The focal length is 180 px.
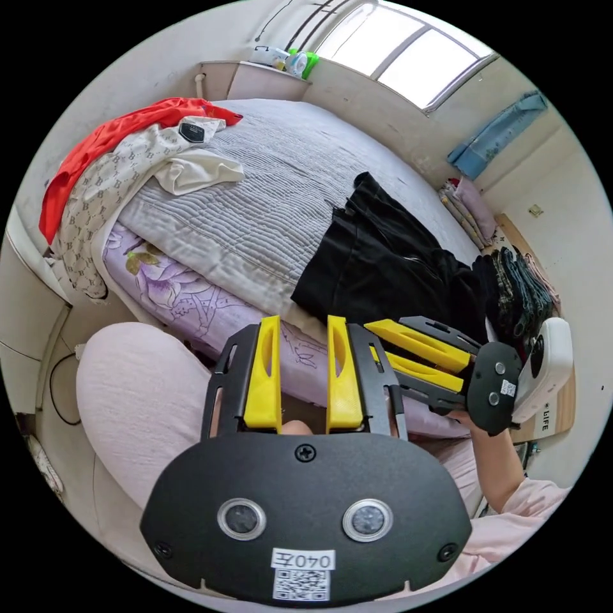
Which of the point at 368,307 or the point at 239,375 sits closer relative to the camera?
the point at 239,375

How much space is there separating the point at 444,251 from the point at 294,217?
0.510m

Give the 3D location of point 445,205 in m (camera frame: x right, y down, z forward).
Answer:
(1.288, -1.004, 1.218)

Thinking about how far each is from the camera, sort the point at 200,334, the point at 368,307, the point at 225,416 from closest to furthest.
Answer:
the point at 225,416
the point at 200,334
the point at 368,307

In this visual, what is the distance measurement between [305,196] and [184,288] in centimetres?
28.6

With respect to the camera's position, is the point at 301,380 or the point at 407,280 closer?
the point at 301,380

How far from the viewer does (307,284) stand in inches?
9.81

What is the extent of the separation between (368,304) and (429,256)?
331 millimetres

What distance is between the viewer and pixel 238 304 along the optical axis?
22.3cm

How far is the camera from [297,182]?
335 millimetres

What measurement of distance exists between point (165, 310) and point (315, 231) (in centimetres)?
26.5

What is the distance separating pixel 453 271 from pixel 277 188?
53.4 centimetres

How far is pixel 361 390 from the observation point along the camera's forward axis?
0.073 metres

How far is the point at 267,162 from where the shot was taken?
323mm

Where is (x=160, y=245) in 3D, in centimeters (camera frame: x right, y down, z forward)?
(-21.0, -9.5, 19.3)

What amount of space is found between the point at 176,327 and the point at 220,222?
0.165 metres

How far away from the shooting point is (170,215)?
200 millimetres

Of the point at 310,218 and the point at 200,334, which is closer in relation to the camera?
the point at 200,334

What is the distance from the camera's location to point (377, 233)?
0.349 meters

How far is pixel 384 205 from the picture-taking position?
0.387 metres

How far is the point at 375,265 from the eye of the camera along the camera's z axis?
29.7 cm

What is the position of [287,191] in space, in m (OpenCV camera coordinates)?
(-0.043, -0.239, 0.310)

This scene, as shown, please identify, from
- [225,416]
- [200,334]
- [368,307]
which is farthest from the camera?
[368,307]
